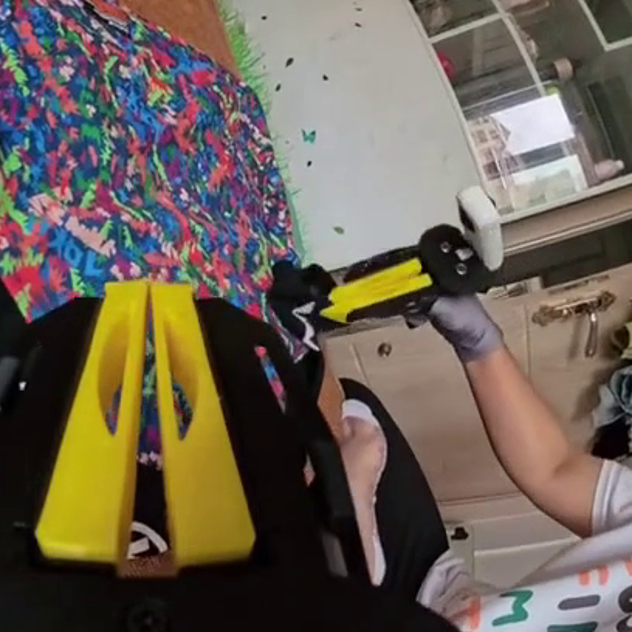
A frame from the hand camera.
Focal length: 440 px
Say the depth of the spot at pixel [484, 67]. Report lengths in feet. Digits only. -> 7.3
closer to camera: the spot at pixel [31, 243] or the spot at pixel [479, 163]? -> spot at pixel [31, 243]
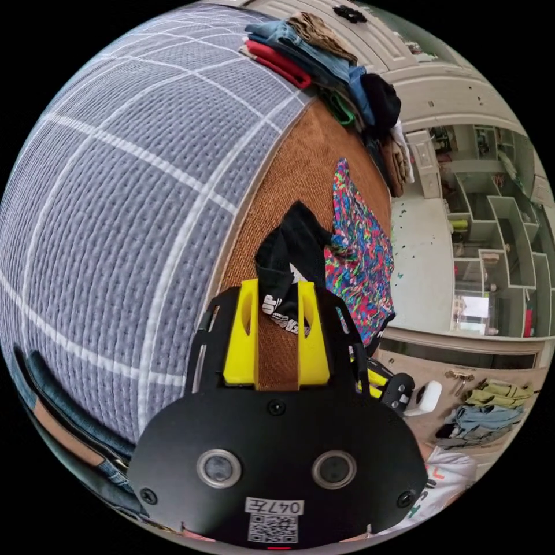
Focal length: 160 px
Say the depth of the spot at pixel [415, 323]. Report lengths in feet. Digits only. -> 5.6
closer to camera: the spot at pixel [408, 194] or the spot at pixel [353, 308]? -> spot at pixel [353, 308]
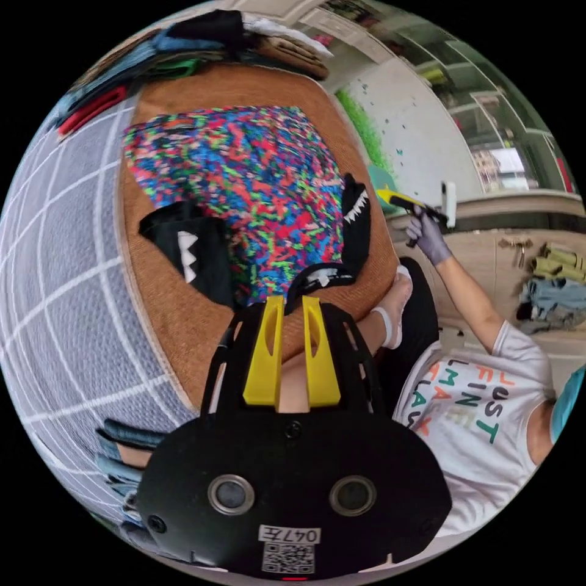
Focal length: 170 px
Say the depth of the spot at pixel [257, 256]. Report lengths in feet. Digits only. -> 1.4
closer to camera: the spot at pixel [318, 215] or the spot at pixel [155, 353]? -> spot at pixel [155, 353]
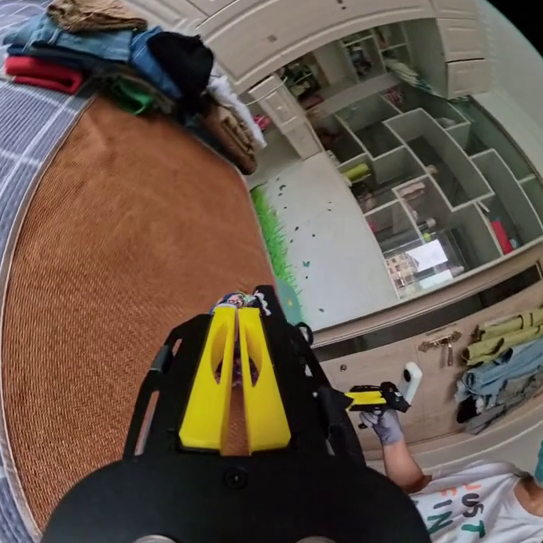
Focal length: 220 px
Say the depth of the spot at pixel [340, 295]. Report lengths in feet. Digits only. -> 7.7
closer to camera: the spot at pixel [284, 194] or the spot at pixel [367, 333]? -> spot at pixel [367, 333]
